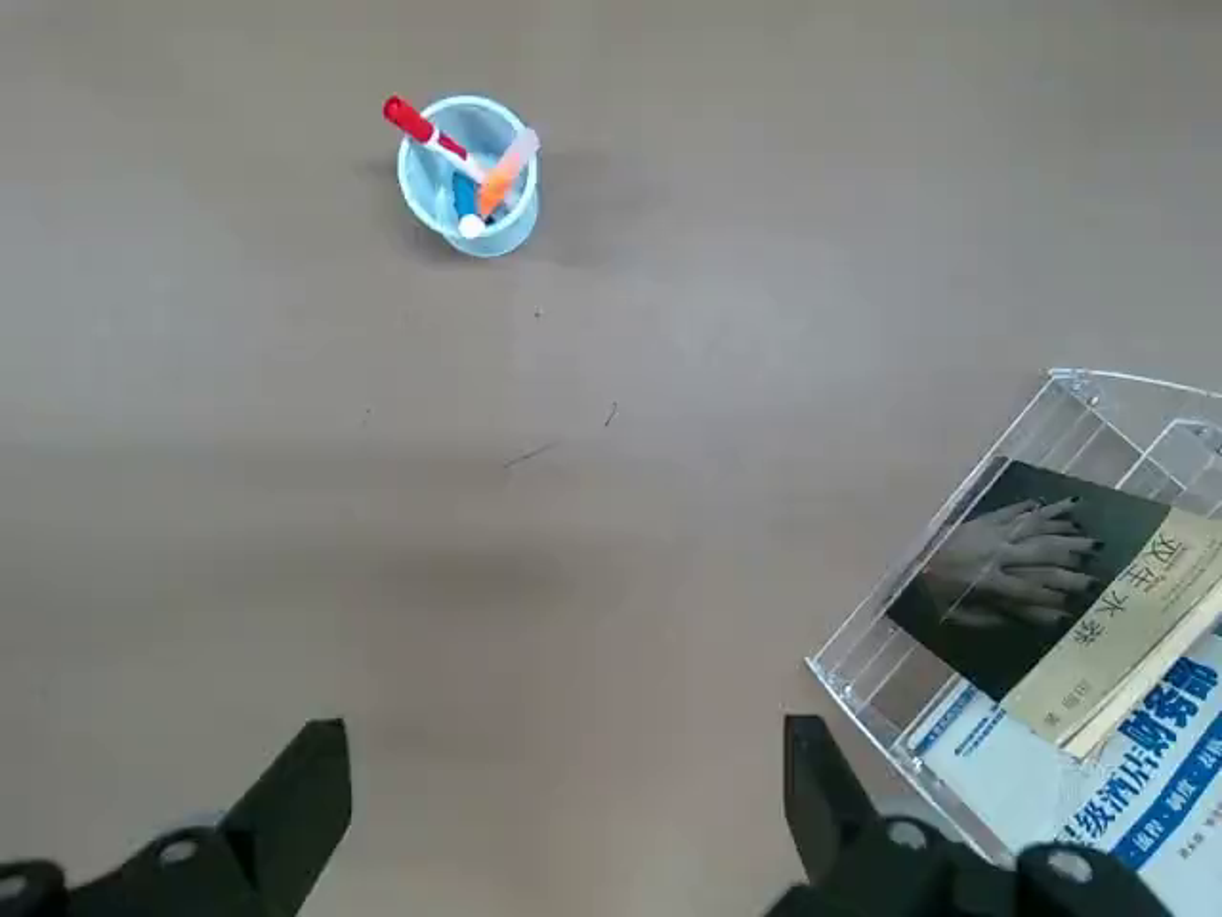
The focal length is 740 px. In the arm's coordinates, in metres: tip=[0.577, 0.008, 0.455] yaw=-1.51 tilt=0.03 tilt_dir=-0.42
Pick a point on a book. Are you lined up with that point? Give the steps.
Book: at (1066, 591)
Going straight down, the gripper lands at: (598, 478)
Gap right in the picture ≈ 0.305 m
Gap up in the picture ≈ -0.062 m
Picture right, in the arm's axes = (cos(yaw), sin(yaw)) = (cos(-1.51), sin(-1.51)) = (0.061, -0.998)
Picture up, in the arm's axes = (-sin(yaw), cos(yaw)) = (0.998, 0.061)
Move = gap right * picture right + gap up * picture up = 0.305 * (0.061, -0.998) + (-0.062) * (0.998, 0.061) = (-0.043, -0.308) m
Goal = tip + move = (0.577, 0.008) + (-0.043, -0.308) = (0.534, -0.300) m
Length of the move = sqrt((-0.043)^2 + (-0.308)^2) = 0.311 m
Lined up (within 0.02 m)? 0.311 >= 0.02, so no
